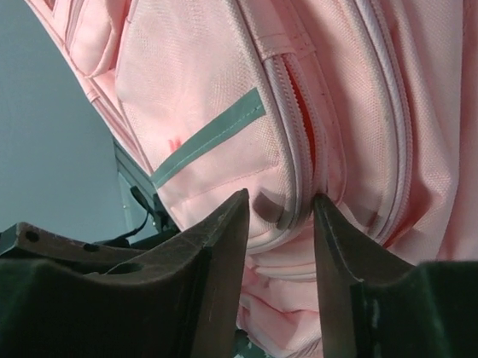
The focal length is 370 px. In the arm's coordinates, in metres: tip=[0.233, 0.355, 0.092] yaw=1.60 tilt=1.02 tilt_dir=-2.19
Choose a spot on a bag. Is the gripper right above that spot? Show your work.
Bag: at (296, 72)
Spot straight below the gripper: (280, 198)
Gap right in the picture ≈ 0.016 m
Gap up in the picture ≈ 0.052 m
Picture right, in the arm's axes = (cos(yaw), sin(yaw)) = (cos(1.60), sin(1.60)) = (-0.029, 1.000)
Picture up, in the arm's axes = (-sin(yaw), cos(yaw)) = (-1.000, -0.029)
Move = gap right × picture right + gap up × picture up = 0.016 × (-0.029, 1.000) + 0.052 × (-1.000, -0.029) = (-0.052, 0.014) m
Target = tip + move = (0.233, 0.355) + (-0.052, 0.014) = (0.181, 0.369) m
Length of the move = √((-0.052)² + 0.014²) = 0.054 m
Lined up (within 0.02 m)? 0.054 ≥ 0.02, so no
